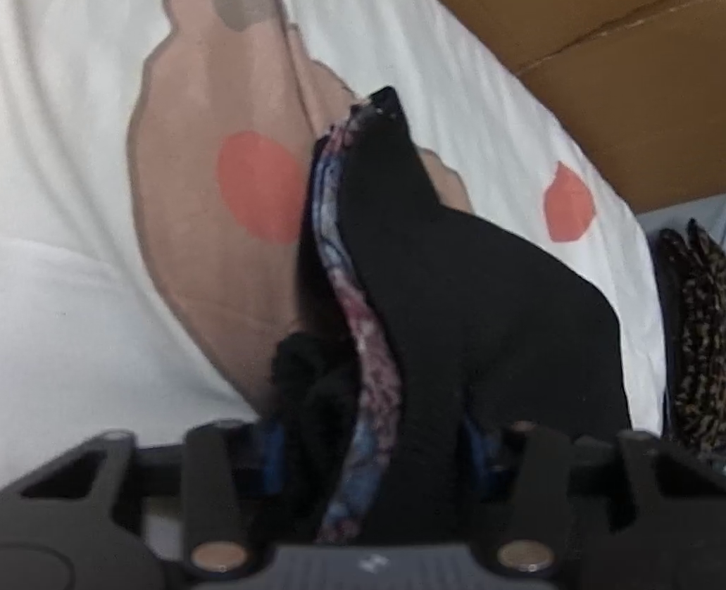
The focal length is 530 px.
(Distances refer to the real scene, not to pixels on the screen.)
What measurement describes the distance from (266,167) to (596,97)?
0.35m

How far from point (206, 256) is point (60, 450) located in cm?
6.7

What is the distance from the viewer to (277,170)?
0.548 feet

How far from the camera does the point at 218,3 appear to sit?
0.536 feet

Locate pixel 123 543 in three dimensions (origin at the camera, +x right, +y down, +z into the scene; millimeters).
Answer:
(-33, 34, 60)

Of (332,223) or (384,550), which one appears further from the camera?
(332,223)

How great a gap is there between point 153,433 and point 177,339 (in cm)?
2.5

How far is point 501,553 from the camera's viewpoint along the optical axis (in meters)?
0.06

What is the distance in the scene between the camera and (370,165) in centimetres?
17.9

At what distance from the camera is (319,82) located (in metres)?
0.20

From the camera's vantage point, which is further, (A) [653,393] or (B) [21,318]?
(A) [653,393]

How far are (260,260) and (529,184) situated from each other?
0.24 meters

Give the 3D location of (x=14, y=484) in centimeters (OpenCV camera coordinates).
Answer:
(-6.0, 3.3, 7.1)

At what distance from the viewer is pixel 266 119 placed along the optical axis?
0.552 feet

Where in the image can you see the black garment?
(470, 291)

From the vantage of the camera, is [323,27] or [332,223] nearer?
[332,223]

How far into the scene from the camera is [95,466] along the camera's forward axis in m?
0.09

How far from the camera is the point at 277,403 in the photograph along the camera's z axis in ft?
0.47
